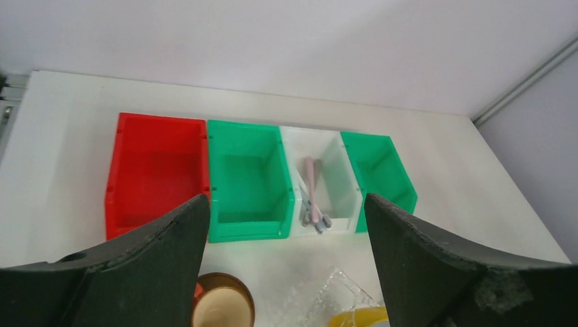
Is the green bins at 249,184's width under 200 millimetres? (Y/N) Y
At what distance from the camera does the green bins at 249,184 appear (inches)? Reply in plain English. The green bins at 249,184 lies at roughly 19.9 inches from the camera.
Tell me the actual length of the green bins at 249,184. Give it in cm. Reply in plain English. Taking its longest dimension, the green bins at 249,184 measures about 18.4 centimetres.
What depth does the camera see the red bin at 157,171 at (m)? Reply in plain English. The camera is separated from the red bin at 157,171 by 0.461 metres.
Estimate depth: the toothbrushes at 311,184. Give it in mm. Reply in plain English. The toothbrushes at 311,184 sits 505 millimetres from the camera.
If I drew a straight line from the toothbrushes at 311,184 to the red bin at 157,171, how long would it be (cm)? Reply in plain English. Between the toothbrushes at 311,184 and the red bin at 157,171, the distance is 25.2 centimetres.
